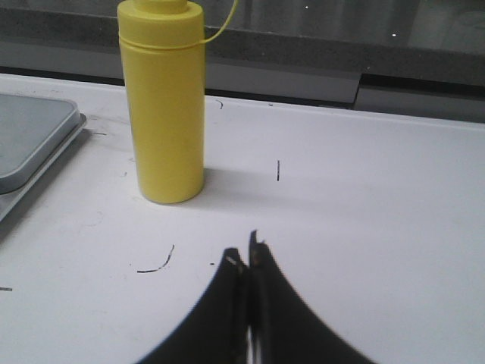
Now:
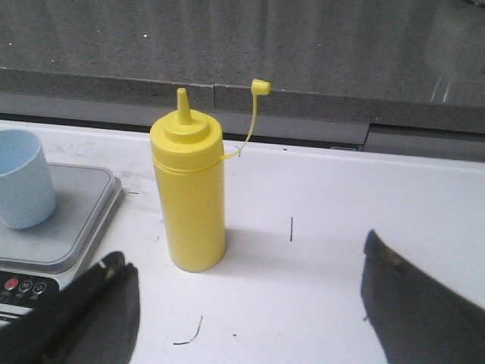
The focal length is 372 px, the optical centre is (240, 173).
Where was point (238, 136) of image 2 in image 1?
[220, 92]
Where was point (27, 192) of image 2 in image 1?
out of view
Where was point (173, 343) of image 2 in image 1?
[137, 271]
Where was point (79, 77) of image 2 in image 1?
[47, 14]
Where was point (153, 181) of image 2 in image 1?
[124, 125]
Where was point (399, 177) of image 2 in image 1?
[392, 131]
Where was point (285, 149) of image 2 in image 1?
[270, 104]
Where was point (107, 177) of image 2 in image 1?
[70, 108]
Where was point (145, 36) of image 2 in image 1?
out of view
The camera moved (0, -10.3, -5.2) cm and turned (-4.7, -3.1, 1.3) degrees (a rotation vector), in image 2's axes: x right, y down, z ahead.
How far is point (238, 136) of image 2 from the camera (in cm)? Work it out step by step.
In image 1: (220, 92)
Lens distortion: small
Without the rotation = (220, 92) rotated by (4.7, 3.1, -1.3) degrees = (238, 60)
Parallax in y = 60 - 136 = -76 px
Pixels from centre = 60 - 173 = -113 px
Depth = (focal length * move down - pixels from centre * move ahead) / parallax = (372 * (-10.3) - (-113) * (-5.2)) / (-76) = (-3831.6 - 587.6) / (-76) = -4419.2 / (-76) = 58.1 cm
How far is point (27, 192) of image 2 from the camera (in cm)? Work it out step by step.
In image 1: out of view, so can't triangulate
Estimated depth ≈ 35.7 cm
